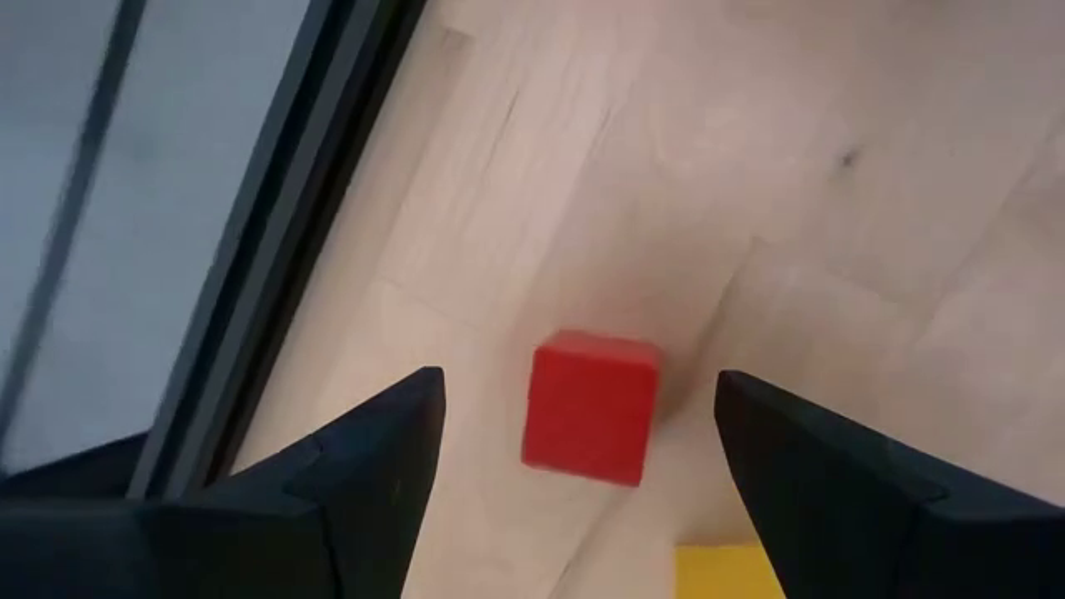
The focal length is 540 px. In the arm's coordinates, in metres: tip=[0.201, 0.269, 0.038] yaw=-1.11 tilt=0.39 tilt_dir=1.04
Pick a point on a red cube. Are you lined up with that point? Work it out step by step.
Red cube: pixel (591, 408)
Spot straight below the gripper: (593, 389)
Offset right in the picture ≈ 0.000 m
Offset up in the picture ≈ -0.004 m
Picture right, in the arm's axes = (cos(yaw), sin(yaw)) = (cos(-1.11), sin(-1.11)) = (0.445, -0.896)
Picture up, in the arm's axes = (-sin(yaw), cos(yaw)) = (0.896, 0.445)
Move = offset right * picture right + offset up * picture up = 0.000 * (0.445, -0.896) + (-0.004) * (0.896, 0.445) = (-0.004, -0.002) m
New position = tip + move = (0.201, 0.269) + (-0.004, -0.002) = (0.197, 0.267) m
Length of the move = sqrt((-0.004)^2 + (-0.002)^2) = 0.004 m
Lined up (within 0.02 m)? 0.004 < 0.02, so yes
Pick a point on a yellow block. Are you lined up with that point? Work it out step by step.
Yellow block: pixel (728, 571)
Spot straight below the gripper: (593, 389)
Offset right in the picture ≈ 0.032 m
Offset up in the picture ≈ -0.052 m
Picture right, in the arm's axes = (cos(yaw), sin(yaw)) = (cos(-1.11), sin(-1.11)) = (0.445, -0.896)
Picture up, in the arm's axes = (-sin(yaw), cos(yaw)) = (0.896, 0.445)
Move = offset right * picture right + offset up * picture up = 0.032 * (0.445, -0.896) + (-0.052) * (0.896, 0.445) = (-0.032, -0.052) m
New position = tip + move = (0.201, 0.269) + (-0.032, -0.052) = (0.169, 0.217) m
Length of the move = sqrt((-0.032)^2 + (-0.052)^2) = 0.061 m
Lined up (within 0.02 m)? 0.061 >= 0.02, so no
